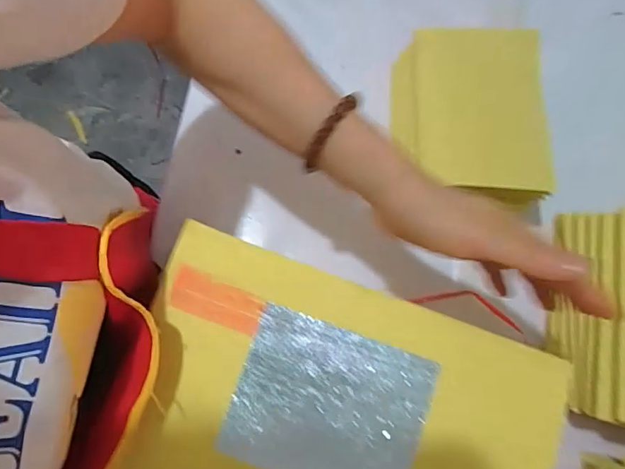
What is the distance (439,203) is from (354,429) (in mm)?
137

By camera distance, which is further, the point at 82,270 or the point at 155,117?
the point at 155,117

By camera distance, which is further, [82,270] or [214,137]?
[214,137]

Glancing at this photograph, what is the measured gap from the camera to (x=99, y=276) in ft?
0.71

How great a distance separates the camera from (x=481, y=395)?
0.922 ft

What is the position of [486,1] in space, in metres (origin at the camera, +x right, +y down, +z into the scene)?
(0.191, -0.262, 0.554)

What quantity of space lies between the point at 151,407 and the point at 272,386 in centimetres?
7.0

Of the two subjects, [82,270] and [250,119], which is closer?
[82,270]

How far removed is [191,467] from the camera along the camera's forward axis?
10.19 inches

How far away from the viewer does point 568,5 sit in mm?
552

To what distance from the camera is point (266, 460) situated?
266 mm

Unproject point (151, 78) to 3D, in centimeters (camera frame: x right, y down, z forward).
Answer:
(-50.9, -48.5, 144.2)

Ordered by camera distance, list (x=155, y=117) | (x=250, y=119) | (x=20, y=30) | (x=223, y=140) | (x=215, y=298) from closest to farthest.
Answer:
(x=20, y=30) < (x=215, y=298) < (x=250, y=119) < (x=223, y=140) < (x=155, y=117)

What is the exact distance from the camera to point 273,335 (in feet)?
0.93

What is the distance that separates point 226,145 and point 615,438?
459mm

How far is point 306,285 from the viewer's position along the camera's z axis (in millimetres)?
288

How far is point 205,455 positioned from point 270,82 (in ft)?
0.74

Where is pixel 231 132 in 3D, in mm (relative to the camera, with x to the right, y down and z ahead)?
(-93, -114, 526)

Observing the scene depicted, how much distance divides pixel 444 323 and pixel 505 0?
1.418ft

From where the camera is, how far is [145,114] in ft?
4.64

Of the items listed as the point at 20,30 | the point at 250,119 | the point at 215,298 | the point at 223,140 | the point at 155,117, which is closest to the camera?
the point at 20,30

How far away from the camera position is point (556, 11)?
1.817 feet

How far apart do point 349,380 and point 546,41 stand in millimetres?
475
